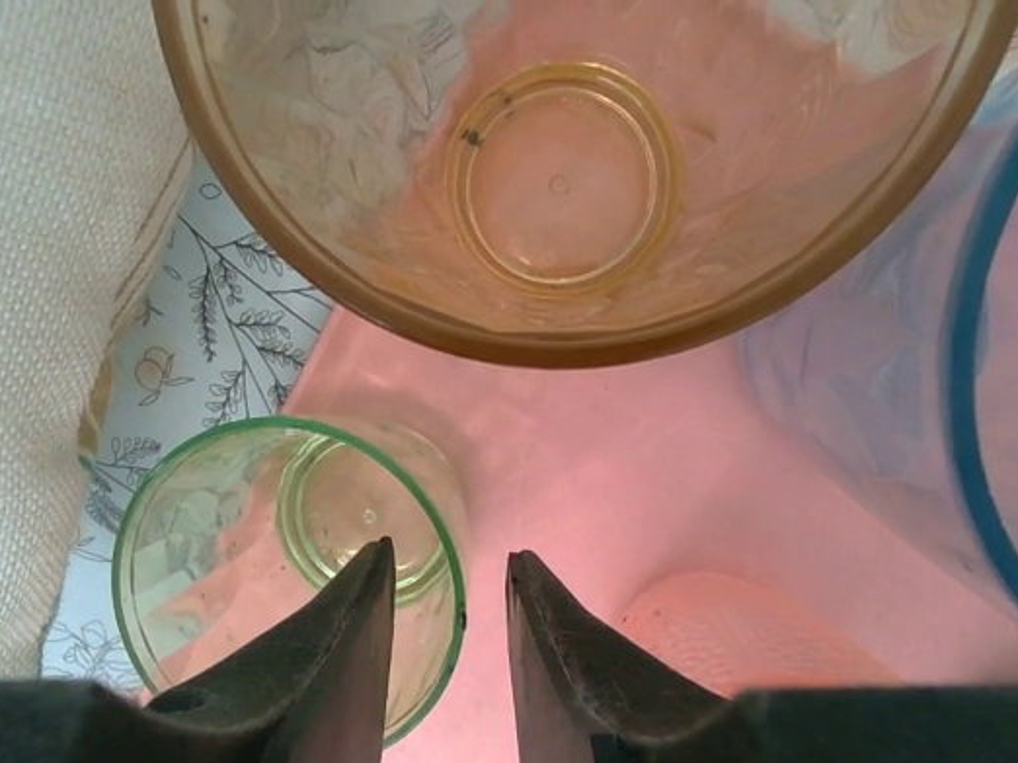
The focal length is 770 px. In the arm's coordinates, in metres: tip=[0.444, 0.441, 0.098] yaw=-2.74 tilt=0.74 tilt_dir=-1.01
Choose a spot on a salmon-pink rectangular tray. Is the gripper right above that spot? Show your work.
Salmon-pink rectangular tray: pixel (638, 473)
Spot straight below the gripper: (489, 496)
Gap right in the image ≈ 0.042 m
Gap up in the image ≈ 0.008 m
Image right, in the arm's axes = (cos(yaw), sin(yaw)) = (cos(-2.74), sin(-2.74)) = (-0.920, -0.391)
Image up, in the arm's axes = (-sin(yaw), cos(yaw)) = (0.391, -0.920)
Move = gap right × image right + gap up × image up = 0.042 × (-0.920, -0.391) + 0.008 × (0.391, -0.920) = (-0.036, -0.024) m
Goal = tip + move = (0.444, 0.441) + (-0.036, -0.024) = (0.408, 0.417) m
Length of the move = √((-0.036)² + (-0.024)²) = 0.043 m
Lined up (within 0.02 m)? 0.043 ≥ 0.02, so no
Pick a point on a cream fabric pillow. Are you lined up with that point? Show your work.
Cream fabric pillow: pixel (10, 147)
Spot straight below the gripper: (489, 496)
Gap right in the image ≈ -0.070 m
Gap up in the image ≈ 0.074 m
Image right, in the arm's axes = (cos(yaw), sin(yaw)) = (cos(-2.74), sin(-2.74)) = (-0.920, -0.391)
Image up, in the arm's axes = (-sin(yaw), cos(yaw)) = (0.391, -0.920)
Move = gap right × image right + gap up × image up = -0.070 × (-0.920, -0.391) + 0.074 × (0.391, -0.920) = (0.093, -0.041) m
Goal = tip + move = (0.444, 0.441) + (0.093, -0.041) = (0.537, 0.400) m
Length of the move = √(0.093² + (-0.041)²) = 0.102 m
Lined up (within 0.02 m)? 0.102 ≥ 0.02, so no
